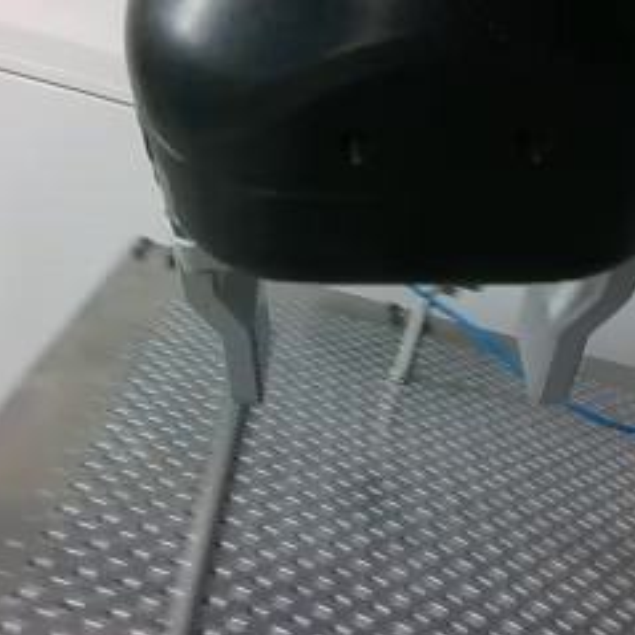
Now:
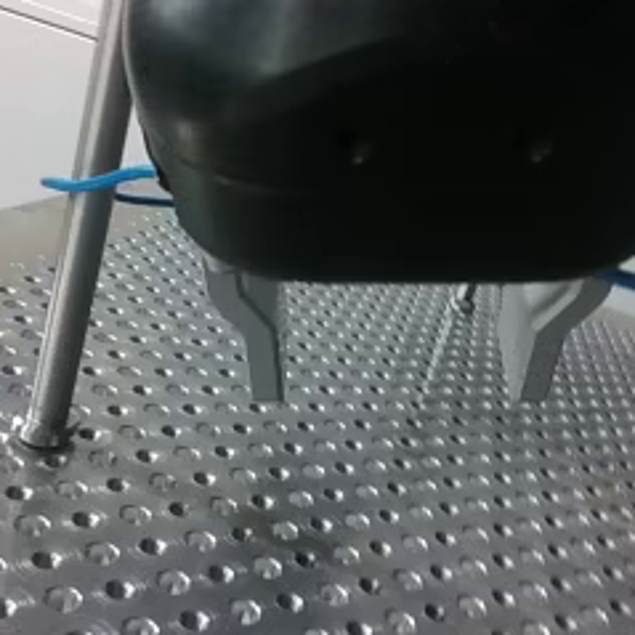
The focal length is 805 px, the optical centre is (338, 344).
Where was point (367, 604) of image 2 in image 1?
out of view
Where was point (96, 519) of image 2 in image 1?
out of view
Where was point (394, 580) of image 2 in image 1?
out of view
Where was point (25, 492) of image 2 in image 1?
out of view
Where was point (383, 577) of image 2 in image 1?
out of view
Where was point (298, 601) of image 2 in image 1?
out of view
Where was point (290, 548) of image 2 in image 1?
out of view
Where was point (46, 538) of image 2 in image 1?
out of view
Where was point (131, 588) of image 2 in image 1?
out of view
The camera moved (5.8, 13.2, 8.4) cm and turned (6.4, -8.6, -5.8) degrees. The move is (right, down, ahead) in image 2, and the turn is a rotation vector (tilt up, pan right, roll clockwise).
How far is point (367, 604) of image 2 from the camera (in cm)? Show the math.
Same point in image 1: out of view, so can't triangulate
Estimated depth ~ 22.7 cm
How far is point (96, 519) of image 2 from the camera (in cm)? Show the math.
Same point in image 1: out of view, so can't triangulate
Estimated depth ~ 22.5 cm
